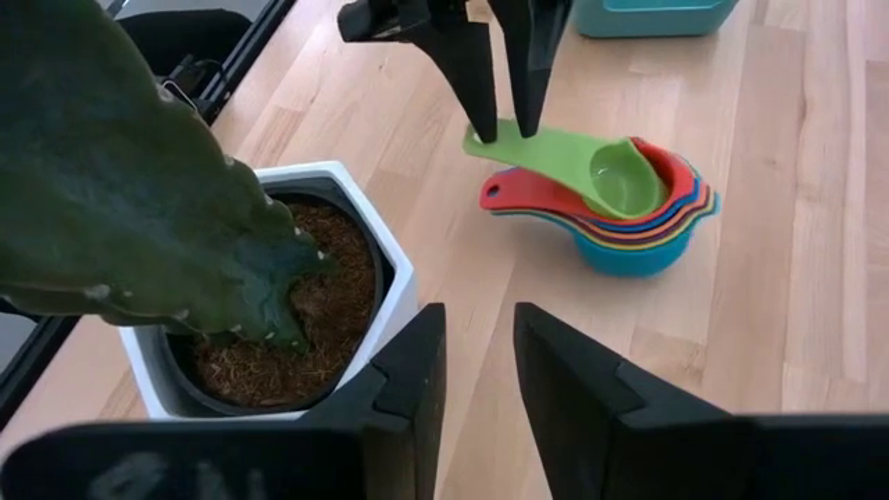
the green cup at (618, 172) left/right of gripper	right
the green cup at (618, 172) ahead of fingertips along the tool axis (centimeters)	18.7
